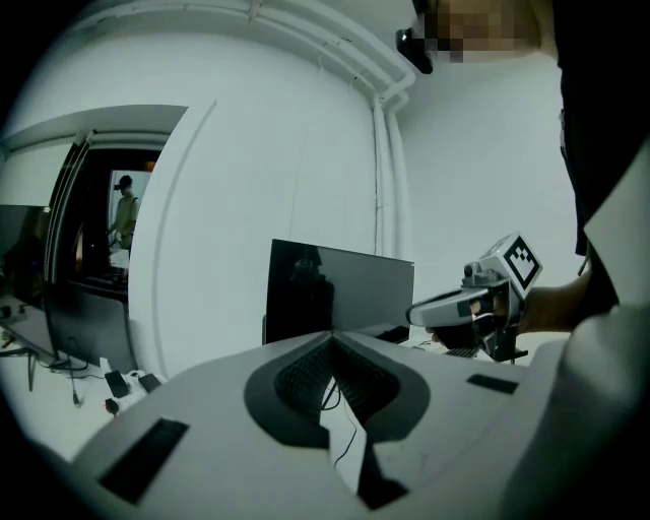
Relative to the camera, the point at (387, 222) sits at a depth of 80.9 cm.
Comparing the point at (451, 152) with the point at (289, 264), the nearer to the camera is the point at (289, 264).
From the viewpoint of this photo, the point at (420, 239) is 102.5 cm away.
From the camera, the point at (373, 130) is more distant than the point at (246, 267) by 44.6 cm.
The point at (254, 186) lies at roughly 52.9 cm from the camera.
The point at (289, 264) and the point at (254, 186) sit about 38.1 cm from each other.
